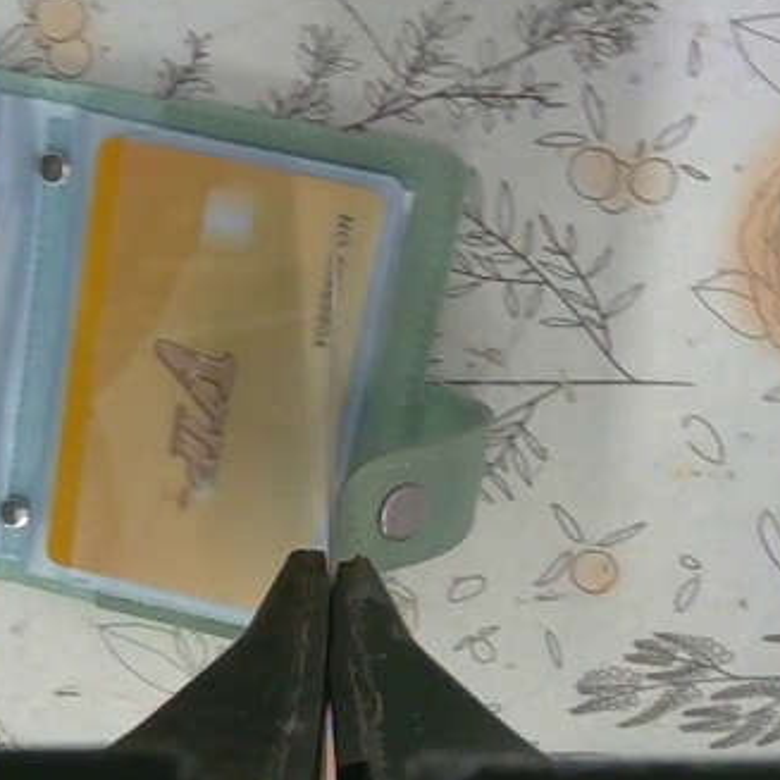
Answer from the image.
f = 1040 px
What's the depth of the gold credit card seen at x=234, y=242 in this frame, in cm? 19.1 centimeters
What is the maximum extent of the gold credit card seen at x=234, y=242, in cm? 8.6 centimeters
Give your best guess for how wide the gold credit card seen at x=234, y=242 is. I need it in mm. 54 millimeters
